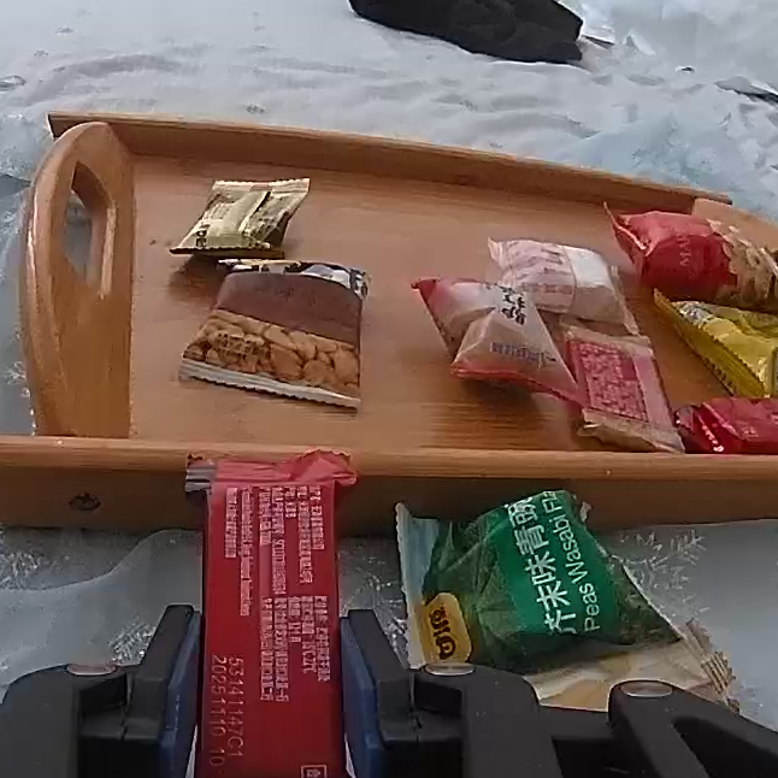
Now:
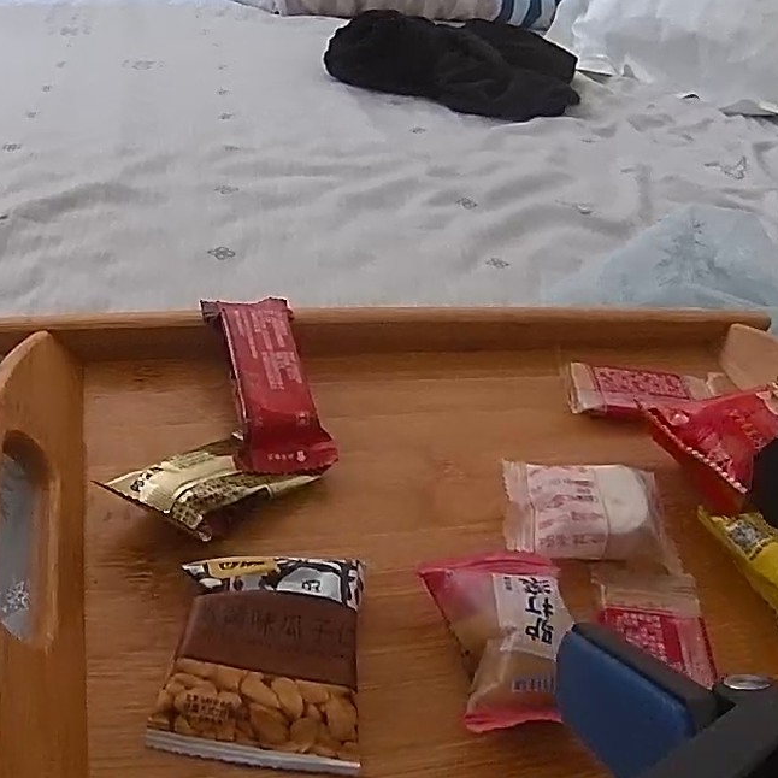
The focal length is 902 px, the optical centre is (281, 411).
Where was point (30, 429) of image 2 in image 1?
[95, 169]
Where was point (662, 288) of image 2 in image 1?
[637, 169]
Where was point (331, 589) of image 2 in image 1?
[342, 280]
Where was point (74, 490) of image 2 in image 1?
[126, 219]
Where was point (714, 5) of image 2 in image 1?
out of view
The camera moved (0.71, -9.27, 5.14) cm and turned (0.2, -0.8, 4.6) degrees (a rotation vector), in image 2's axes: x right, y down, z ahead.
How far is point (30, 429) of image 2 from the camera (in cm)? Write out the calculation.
Same point in image 1: (95, 169)
Lens distortion: too large to triangulate
Estimated depth ≈ 28.5 cm
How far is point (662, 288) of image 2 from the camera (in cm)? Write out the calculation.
Same point in image 1: (637, 169)
Lens distortion: too large to triangulate
Estimated depth ≈ 42.8 cm
